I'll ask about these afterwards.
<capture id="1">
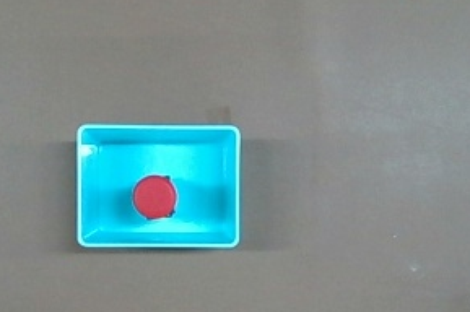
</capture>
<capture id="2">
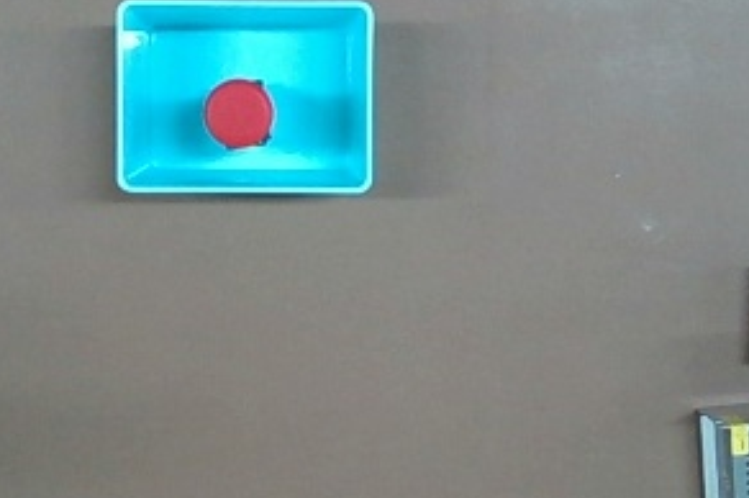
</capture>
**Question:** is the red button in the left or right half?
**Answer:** left

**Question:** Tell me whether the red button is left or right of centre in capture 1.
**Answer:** left

